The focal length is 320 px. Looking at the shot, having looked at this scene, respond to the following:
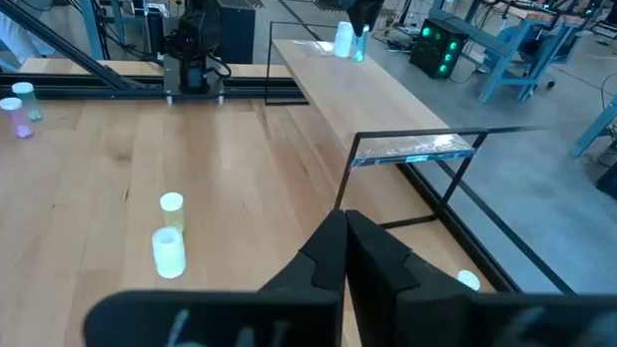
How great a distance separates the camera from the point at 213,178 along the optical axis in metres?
0.530

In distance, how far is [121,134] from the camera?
57.6cm

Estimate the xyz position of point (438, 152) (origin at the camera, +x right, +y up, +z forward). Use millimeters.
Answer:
(177, 29, 433)

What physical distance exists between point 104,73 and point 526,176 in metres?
2.727

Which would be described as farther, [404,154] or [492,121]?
[492,121]

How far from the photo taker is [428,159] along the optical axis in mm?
432

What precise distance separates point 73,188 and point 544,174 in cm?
297.4

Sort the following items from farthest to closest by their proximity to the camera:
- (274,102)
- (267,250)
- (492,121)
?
1. (492,121)
2. (274,102)
3. (267,250)

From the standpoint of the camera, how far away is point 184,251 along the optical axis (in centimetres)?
38.3

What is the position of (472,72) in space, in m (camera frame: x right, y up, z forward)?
(1.991, 1.230, 3.825)

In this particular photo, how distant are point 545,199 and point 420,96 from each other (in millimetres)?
1493

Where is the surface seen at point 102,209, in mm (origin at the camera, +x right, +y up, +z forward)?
(-290, -51, 445)

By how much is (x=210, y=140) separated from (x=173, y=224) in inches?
9.33

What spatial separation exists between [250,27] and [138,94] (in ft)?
7.464

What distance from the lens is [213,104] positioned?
0.712 metres

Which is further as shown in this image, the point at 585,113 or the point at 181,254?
the point at 585,113

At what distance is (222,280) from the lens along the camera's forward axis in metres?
0.395

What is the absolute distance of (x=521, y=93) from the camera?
3605mm

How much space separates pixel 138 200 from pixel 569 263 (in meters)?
2.197

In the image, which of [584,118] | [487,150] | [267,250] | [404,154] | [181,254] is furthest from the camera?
[584,118]

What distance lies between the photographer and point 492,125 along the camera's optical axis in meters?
2.977

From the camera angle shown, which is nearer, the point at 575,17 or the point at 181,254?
the point at 181,254

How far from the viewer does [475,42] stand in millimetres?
3374
